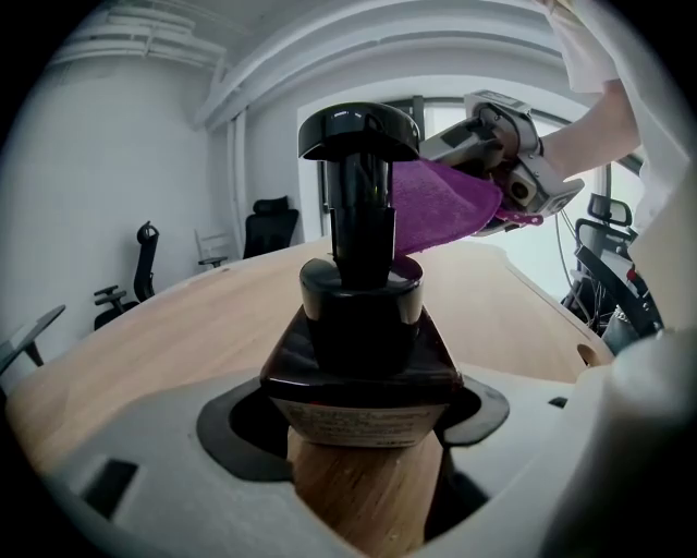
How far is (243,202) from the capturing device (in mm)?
1342

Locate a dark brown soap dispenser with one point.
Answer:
(362, 349)

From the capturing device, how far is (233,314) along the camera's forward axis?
0.19 metres

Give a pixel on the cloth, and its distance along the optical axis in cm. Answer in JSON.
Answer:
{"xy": [436, 206], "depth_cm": 9.2}

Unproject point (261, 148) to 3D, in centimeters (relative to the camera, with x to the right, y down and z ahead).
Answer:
(-90.1, -128.1, 123.4)

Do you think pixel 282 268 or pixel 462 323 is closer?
pixel 462 323

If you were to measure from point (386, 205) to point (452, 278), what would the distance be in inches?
10.48

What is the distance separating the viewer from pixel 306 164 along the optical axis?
48.32 inches

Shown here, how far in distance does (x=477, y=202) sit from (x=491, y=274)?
302 mm

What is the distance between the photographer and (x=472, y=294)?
8.82 inches

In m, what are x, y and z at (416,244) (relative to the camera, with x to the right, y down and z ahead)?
(0.038, -0.021, 0.095)

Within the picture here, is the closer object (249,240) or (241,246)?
(249,240)

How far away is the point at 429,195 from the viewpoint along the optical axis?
0.09m

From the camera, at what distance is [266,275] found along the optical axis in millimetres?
317

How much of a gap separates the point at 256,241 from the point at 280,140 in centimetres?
93.8

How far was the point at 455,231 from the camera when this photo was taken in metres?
0.09

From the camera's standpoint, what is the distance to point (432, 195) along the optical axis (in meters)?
0.09

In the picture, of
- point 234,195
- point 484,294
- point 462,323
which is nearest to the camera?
point 462,323

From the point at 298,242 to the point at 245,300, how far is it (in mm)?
1308
